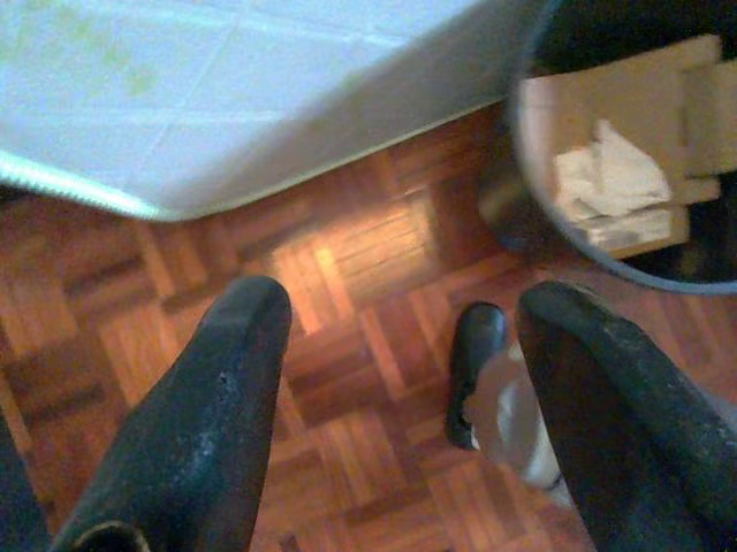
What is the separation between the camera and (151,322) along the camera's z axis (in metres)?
0.635

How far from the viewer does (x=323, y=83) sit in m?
0.395

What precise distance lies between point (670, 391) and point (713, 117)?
0.507 meters

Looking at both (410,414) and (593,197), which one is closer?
(593,197)

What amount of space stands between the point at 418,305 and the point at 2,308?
0.579 meters

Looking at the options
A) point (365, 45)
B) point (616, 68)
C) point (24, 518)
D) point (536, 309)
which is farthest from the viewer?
point (24, 518)

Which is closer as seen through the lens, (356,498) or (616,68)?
(616,68)

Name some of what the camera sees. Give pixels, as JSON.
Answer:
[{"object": "bin", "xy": [541, 220]}]

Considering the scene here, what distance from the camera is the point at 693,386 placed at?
0.216ft

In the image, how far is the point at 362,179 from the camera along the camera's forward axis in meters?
0.626

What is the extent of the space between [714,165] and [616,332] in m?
0.485

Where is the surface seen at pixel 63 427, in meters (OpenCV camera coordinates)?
(-0.423, 0.208, 0.641)

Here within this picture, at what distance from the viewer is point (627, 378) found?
0.066m

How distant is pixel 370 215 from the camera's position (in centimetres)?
62.9

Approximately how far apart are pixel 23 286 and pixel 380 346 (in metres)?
0.501

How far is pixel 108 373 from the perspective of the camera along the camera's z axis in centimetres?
63.8

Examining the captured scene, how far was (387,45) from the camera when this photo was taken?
0.373 metres

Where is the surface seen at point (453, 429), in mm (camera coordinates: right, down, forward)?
(103, 194, 592)
